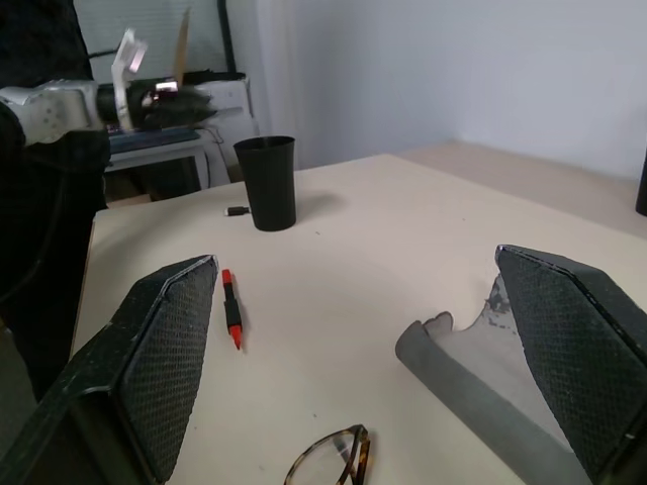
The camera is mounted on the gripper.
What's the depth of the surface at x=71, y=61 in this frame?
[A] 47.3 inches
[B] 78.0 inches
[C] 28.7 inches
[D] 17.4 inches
C

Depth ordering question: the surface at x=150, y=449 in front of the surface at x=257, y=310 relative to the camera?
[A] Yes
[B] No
A

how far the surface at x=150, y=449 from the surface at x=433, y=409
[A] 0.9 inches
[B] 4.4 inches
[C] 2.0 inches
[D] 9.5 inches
D

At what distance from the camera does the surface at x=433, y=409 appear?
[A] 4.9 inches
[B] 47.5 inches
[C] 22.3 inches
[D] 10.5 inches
D

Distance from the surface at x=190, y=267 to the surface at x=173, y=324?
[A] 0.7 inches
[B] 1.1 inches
A

